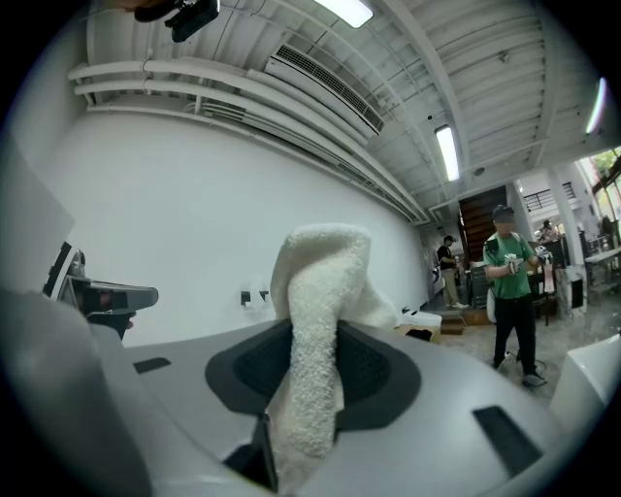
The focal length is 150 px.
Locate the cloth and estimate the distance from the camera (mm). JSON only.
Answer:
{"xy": [315, 319], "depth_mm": 94}

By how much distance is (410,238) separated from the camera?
10.720 feet

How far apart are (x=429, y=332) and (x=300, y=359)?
1403 mm

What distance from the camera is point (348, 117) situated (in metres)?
1.144

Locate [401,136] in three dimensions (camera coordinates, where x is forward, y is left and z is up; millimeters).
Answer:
(1464, -1155, 1485)

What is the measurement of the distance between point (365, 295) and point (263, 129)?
1.722 m

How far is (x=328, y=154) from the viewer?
1.564m

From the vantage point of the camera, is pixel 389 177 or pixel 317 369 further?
pixel 389 177

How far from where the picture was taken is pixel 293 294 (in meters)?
0.103

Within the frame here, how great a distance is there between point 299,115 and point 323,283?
1521mm

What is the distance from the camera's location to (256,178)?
3.801 feet

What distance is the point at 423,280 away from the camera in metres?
3.415

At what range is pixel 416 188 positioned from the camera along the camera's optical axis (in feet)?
8.266

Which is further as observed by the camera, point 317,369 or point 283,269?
point 283,269

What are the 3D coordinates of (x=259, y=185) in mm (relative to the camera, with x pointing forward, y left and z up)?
(1164, 462, 549)

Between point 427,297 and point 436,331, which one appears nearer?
point 436,331

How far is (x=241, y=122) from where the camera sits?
1.096 m

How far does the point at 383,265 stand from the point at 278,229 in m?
1.703
